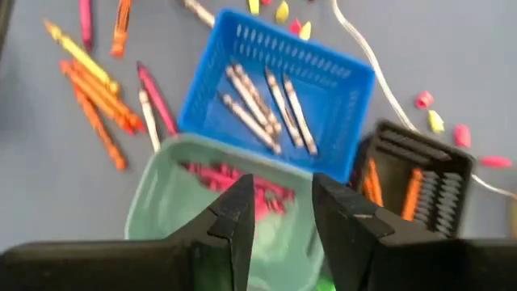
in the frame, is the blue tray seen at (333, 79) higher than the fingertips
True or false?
True
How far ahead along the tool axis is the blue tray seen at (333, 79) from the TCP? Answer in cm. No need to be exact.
Around 19cm
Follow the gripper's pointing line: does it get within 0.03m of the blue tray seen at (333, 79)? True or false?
False
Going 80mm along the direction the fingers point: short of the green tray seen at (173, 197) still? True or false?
True
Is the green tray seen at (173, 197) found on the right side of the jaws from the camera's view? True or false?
False
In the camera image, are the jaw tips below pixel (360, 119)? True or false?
True
